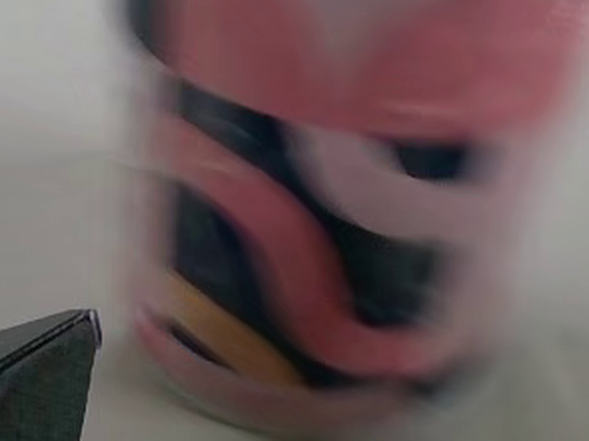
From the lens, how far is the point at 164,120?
0.327 feet

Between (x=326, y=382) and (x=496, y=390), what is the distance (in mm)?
28

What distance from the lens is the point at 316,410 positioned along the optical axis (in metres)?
0.112

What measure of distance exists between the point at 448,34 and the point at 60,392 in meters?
0.058

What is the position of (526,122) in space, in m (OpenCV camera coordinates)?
(0.029, -0.012, 0.097)

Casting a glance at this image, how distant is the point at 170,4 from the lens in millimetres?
91

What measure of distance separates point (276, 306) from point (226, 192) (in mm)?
17

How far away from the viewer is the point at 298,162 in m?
0.094

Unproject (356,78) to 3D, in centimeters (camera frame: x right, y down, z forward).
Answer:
(0.7, -1.6, 8.8)

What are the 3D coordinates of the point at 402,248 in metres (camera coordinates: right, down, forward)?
(0.014, 0.004, 0.099)

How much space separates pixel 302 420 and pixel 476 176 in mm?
43

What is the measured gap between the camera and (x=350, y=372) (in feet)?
0.359

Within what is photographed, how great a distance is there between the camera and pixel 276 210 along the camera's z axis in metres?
0.098

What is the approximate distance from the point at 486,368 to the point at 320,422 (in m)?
0.029

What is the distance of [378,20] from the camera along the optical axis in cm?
8.4

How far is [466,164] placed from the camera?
0.096 meters

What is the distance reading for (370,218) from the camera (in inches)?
3.86

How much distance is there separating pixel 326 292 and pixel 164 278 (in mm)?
23
